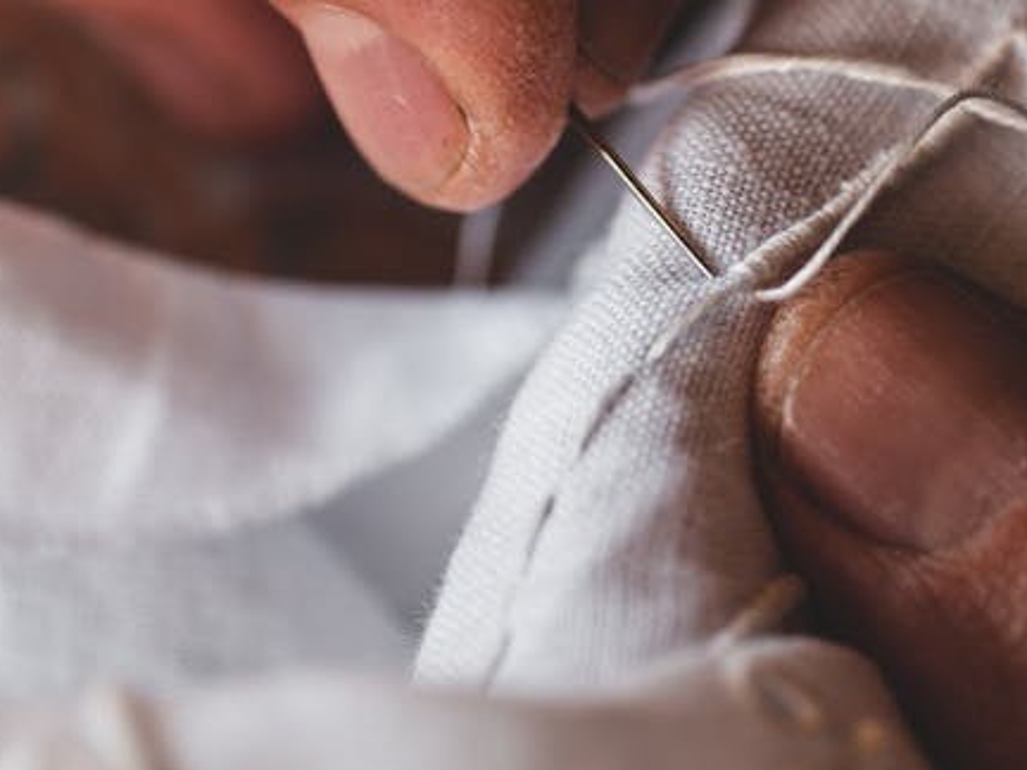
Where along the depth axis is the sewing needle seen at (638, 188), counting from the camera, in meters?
0.133m
